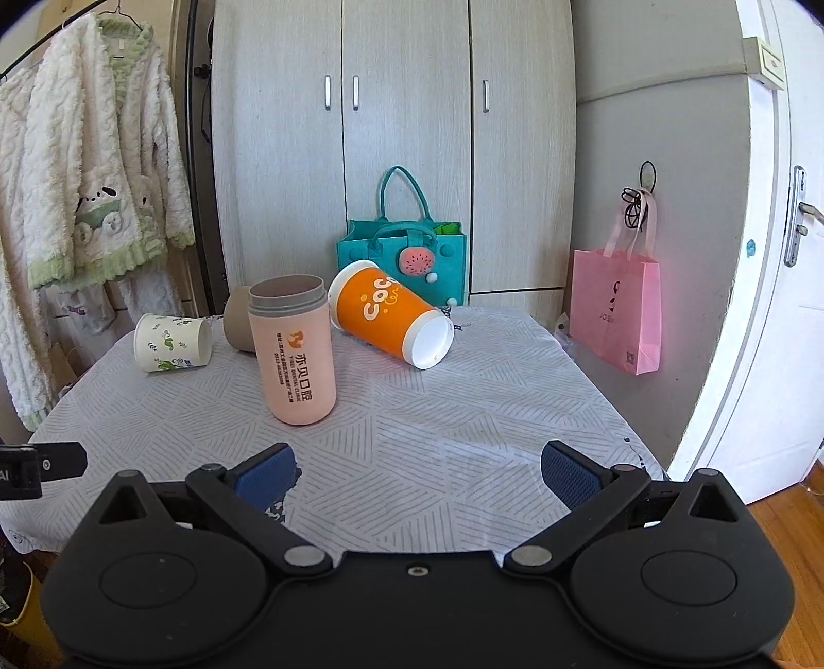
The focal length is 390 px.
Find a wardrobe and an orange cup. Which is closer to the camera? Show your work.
Wardrobe: pixel (327, 93), depth: about 80.7 cm
Orange cup: pixel (370, 305), depth: about 40.1 cm
Compare the depths: 40.1 < 80.7
Closer: orange cup
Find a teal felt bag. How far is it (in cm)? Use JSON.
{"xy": [425, 254], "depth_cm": 84.0}
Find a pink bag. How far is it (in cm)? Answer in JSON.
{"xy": [616, 286], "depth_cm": 84.1}
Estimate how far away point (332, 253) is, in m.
1.011
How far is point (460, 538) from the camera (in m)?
0.215
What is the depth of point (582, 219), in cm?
107.9
